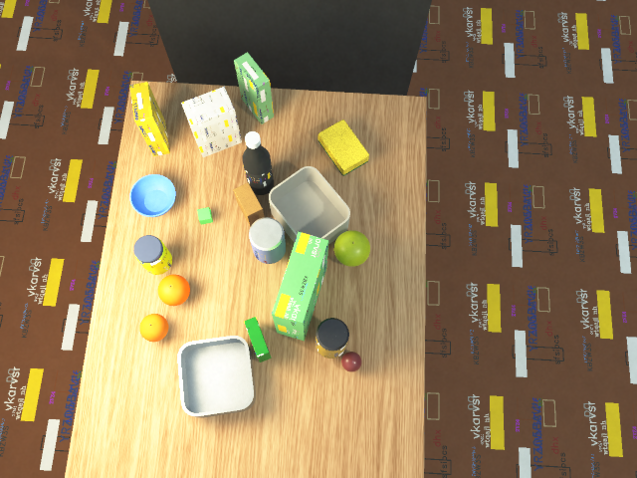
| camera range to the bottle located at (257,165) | 4.5 feet |
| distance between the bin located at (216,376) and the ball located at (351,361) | 0.9 feet |
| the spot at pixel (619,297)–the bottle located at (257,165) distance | 4.6 feet |
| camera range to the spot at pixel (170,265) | 4.8 feet |
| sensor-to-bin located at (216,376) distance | 4.5 feet |
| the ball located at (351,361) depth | 4.5 feet |
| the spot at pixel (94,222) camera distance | 7.3 feet |
